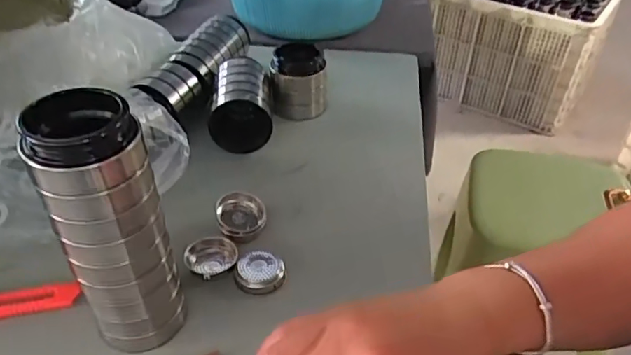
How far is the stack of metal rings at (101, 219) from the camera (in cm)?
36.4
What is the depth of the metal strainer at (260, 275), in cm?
46.2
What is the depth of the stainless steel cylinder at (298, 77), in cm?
65.9
